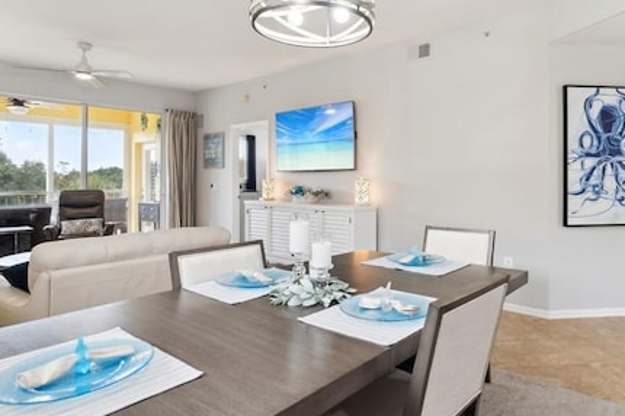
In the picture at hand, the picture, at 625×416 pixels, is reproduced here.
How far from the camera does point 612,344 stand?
2.85 meters

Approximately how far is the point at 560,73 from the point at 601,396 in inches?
96.0

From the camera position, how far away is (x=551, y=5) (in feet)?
10.2

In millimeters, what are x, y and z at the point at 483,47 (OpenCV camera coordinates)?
(1587, -1492, 3611)

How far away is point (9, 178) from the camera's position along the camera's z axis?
604cm

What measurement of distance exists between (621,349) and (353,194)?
300 cm

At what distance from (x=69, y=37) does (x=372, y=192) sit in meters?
3.58

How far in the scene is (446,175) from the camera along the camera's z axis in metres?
4.00

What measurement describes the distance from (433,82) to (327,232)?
6.65 ft

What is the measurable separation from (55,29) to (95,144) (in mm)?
2558

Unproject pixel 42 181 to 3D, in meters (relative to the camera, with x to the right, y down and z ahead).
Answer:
(-3.61, -0.41, 6.33)

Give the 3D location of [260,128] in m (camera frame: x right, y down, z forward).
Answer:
(-0.79, -1.30, 6.88)

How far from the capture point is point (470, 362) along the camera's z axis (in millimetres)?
1282

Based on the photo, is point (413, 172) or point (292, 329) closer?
point (292, 329)

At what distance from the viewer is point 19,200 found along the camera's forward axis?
6149 mm

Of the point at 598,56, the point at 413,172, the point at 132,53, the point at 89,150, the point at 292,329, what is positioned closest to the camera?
the point at 292,329

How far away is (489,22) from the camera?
3.55 m

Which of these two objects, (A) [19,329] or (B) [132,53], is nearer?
(A) [19,329]

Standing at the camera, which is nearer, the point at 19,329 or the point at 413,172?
the point at 19,329

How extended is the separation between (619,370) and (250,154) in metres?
6.13

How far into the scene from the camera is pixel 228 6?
11.9 feet

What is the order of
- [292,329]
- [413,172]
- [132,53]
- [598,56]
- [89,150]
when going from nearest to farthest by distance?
[292,329], [598,56], [413,172], [132,53], [89,150]

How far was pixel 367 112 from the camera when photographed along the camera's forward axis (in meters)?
4.72
